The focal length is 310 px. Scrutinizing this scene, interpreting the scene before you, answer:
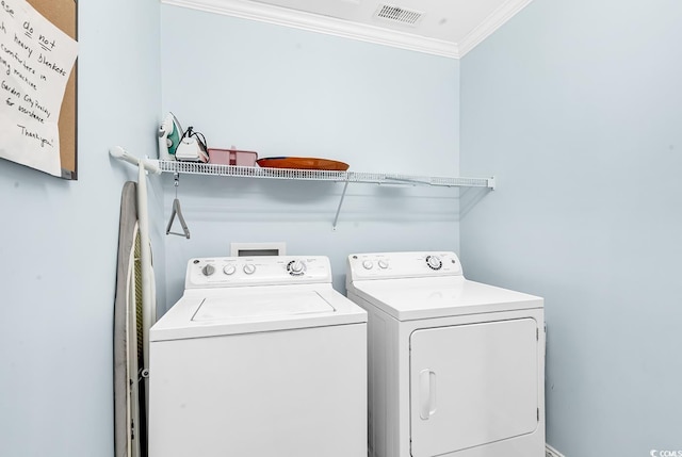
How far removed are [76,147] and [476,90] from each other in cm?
230

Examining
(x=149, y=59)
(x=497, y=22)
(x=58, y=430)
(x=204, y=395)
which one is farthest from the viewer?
(x=497, y=22)

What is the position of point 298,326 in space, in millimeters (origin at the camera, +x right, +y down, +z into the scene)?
(-156, 363, 1149)

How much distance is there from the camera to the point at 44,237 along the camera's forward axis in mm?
718

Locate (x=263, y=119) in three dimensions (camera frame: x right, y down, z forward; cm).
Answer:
(-50, -70, 201)

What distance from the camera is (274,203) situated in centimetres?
203

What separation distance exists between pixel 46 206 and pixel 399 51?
2.28m

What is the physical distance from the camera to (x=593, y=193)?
56.7 inches

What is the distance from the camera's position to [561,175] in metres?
1.59

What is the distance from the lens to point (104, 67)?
103cm

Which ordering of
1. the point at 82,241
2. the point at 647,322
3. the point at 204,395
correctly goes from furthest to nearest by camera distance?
the point at 647,322
the point at 204,395
the point at 82,241

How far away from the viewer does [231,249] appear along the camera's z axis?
1.93 metres

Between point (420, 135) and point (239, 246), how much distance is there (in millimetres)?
1534

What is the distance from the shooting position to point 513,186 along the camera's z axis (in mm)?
1896

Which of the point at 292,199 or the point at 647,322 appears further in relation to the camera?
the point at 292,199

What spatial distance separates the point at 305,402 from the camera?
1.14m

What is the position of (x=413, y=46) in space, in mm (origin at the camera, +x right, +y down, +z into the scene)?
(540, -1348, 2293)

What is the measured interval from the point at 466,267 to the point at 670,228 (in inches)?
49.0

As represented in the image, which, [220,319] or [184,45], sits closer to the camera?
[220,319]

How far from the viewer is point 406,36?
2254 mm

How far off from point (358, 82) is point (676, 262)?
1919 mm

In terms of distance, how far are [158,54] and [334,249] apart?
5.13ft

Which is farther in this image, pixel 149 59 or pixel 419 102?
pixel 419 102
